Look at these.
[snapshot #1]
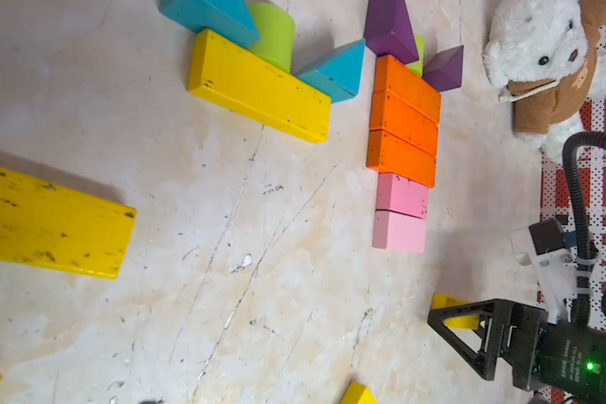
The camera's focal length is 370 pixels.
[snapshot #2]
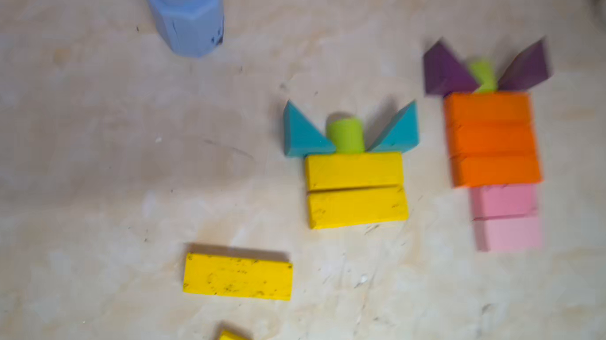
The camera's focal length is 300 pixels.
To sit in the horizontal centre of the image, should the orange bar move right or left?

Left

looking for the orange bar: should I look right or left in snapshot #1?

Right

